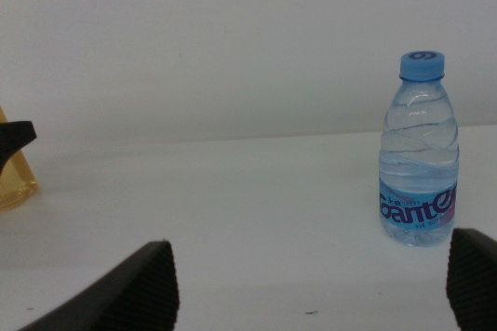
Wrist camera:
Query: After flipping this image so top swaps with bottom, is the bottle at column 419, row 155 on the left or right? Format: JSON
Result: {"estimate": "right"}
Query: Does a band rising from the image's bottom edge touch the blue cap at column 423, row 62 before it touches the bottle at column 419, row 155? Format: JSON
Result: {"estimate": "no"}
